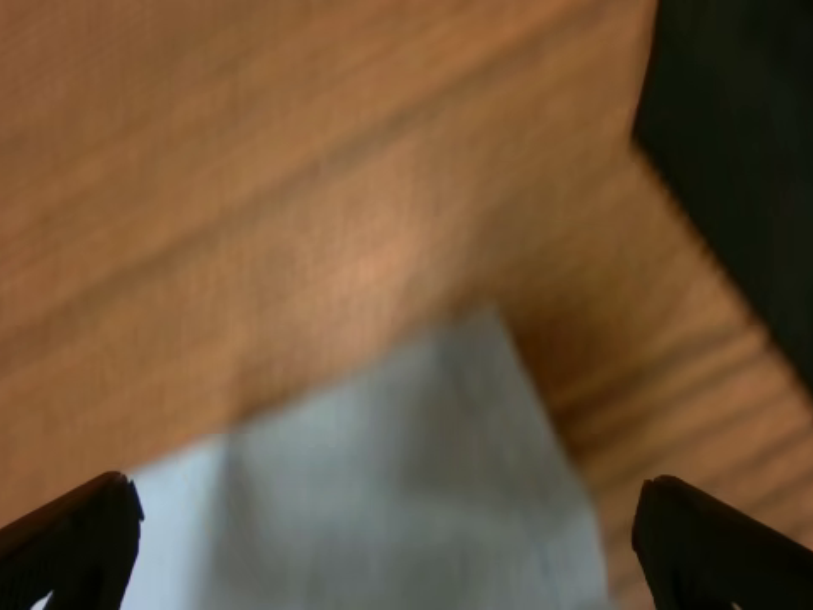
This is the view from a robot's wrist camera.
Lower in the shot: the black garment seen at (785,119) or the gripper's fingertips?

In the shot, the gripper's fingertips appear lower than the black garment seen at (785,119).

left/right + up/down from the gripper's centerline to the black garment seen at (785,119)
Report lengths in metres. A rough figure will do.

Correction is 0.09 metres right and 0.06 metres up.

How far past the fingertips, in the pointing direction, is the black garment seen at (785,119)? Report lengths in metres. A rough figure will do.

0.06 metres forward.

